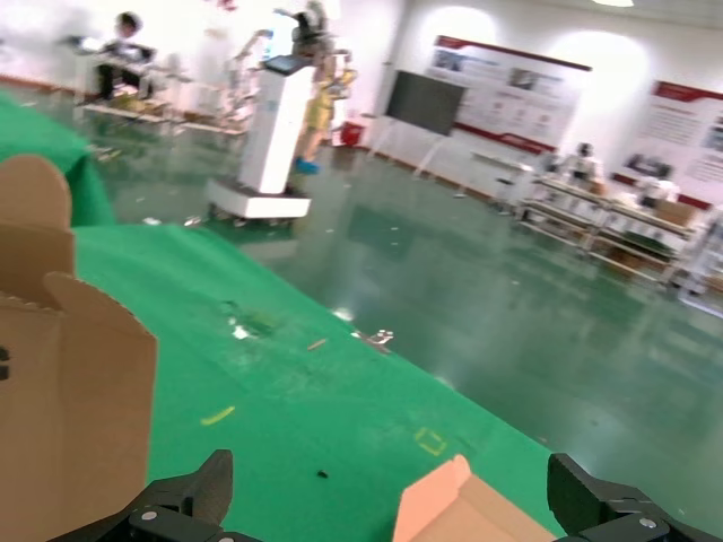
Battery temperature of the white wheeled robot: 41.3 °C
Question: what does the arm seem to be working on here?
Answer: Handling open cardboard boxes, it seems

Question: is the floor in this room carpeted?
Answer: No, it's smooth and shiny

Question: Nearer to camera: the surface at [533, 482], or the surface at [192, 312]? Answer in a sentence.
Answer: The nearer to the camera, of the surface at [533, 482] and the surface at [192, 312], is the surface at [533, 482].

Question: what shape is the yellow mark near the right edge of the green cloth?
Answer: It's a small, roughly square outline.

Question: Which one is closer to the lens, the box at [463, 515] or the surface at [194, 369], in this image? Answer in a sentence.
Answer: Between the box at [463, 515] and the surface at [194, 369], the one that comes first in depth is the box at [463, 515].

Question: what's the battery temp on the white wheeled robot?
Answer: 41.3 °C

